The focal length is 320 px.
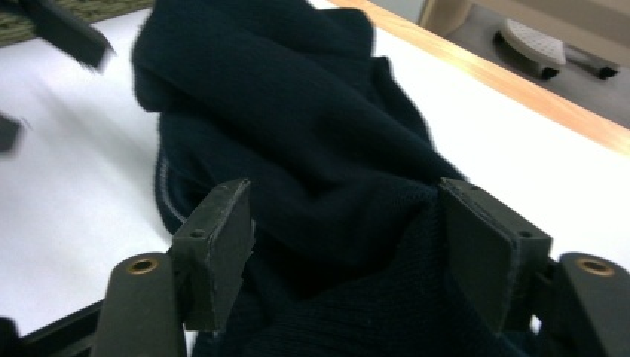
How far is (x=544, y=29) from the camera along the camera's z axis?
45.42 inches

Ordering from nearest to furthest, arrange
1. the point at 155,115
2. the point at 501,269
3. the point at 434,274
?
the point at 501,269
the point at 434,274
the point at 155,115

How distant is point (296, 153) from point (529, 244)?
0.377 feet

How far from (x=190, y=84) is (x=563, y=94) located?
1861 mm

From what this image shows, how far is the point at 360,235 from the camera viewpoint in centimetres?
14.4

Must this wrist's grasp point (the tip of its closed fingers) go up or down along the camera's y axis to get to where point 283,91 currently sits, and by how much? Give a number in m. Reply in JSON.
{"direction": "up", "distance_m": 0.050}

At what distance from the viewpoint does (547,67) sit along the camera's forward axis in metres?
1.574

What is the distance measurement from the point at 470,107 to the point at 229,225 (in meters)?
0.314

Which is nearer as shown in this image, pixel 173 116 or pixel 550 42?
pixel 173 116

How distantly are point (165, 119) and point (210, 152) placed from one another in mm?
36

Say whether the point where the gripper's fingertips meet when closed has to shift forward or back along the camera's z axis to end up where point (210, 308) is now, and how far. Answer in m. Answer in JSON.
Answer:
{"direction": "back", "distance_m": 0.041}

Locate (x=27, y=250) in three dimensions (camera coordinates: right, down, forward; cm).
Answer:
(-16.8, 4.3, 18.8)

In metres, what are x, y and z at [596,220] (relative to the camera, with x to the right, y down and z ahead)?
(0.223, 0.034, 0.253)

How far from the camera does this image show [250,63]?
162mm

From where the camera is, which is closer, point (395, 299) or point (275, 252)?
point (395, 299)

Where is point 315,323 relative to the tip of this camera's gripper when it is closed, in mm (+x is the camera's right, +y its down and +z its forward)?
(-8, 47, 6)

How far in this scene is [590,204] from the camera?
263 millimetres

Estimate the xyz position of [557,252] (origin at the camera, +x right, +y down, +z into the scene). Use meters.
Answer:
(0.175, 0.053, 0.230)

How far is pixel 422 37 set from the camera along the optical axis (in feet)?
1.468

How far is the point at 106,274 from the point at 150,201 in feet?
0.172

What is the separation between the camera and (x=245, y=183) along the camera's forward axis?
0.334ft

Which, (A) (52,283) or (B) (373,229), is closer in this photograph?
(B) (373,229)

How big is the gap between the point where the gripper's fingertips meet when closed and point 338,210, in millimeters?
39

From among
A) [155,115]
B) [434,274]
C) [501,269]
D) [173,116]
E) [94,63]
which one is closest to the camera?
[501,269]

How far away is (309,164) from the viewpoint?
163 millimetres

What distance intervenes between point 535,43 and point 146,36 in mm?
1884

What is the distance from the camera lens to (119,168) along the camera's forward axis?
0.231 m
